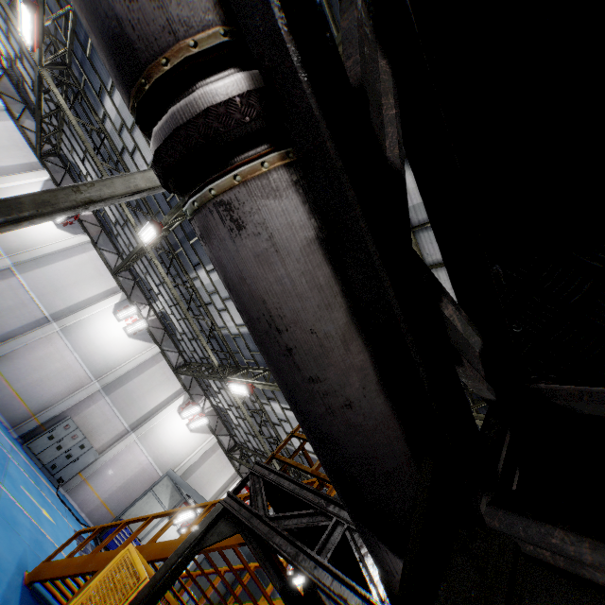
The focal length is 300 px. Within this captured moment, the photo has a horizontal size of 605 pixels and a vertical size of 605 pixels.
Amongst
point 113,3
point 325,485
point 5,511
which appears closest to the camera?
point 113,3

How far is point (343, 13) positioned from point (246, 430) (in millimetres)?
22344

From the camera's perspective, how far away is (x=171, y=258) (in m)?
14.4

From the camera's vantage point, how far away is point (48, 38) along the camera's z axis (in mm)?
12258

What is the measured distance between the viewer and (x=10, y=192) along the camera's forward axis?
16625mm

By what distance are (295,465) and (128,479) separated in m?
19.4

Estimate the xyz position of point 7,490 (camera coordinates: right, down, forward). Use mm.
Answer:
(-9720, 6174, 9953)

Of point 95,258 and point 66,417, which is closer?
point 66,417

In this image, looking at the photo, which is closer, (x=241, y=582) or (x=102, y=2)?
(x=102, y=2)

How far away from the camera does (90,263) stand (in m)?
18.6

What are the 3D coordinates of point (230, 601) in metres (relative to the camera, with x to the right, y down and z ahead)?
(-1.66, 6.88, 6.95)

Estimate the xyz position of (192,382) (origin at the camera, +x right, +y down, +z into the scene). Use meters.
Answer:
(-7.97, 5.78, 21.89)

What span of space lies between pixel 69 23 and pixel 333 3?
37.3ft

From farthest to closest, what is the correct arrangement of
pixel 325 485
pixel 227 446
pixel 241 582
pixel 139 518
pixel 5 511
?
pixel 227 446 → pixel 5 511 → pixel 139 518 → pixel 241 582 → pixel 325 485

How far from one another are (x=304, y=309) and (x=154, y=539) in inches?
338

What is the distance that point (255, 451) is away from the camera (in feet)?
70.0

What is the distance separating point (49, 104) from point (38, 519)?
19127 mm

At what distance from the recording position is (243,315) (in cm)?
100

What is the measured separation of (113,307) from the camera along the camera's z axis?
1919 cm

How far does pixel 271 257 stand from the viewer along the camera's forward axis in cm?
84

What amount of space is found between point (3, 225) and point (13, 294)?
1538 centimetres

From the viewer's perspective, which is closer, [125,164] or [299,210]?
[299,210]

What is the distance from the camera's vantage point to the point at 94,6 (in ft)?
2.41
